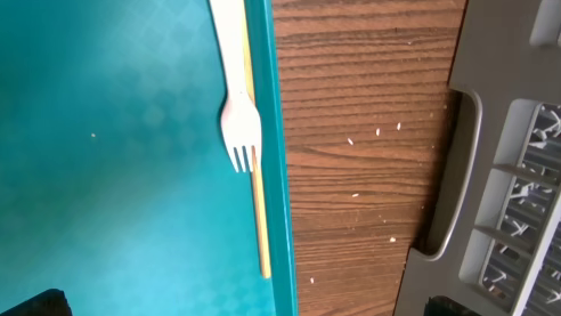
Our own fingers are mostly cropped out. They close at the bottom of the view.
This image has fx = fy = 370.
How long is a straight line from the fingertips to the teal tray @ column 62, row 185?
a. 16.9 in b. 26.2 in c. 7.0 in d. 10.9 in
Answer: c
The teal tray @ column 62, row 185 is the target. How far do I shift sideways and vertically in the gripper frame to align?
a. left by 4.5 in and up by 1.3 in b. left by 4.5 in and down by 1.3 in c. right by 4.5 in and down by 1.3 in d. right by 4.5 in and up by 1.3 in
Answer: b
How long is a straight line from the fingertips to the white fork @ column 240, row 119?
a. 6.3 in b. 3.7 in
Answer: a
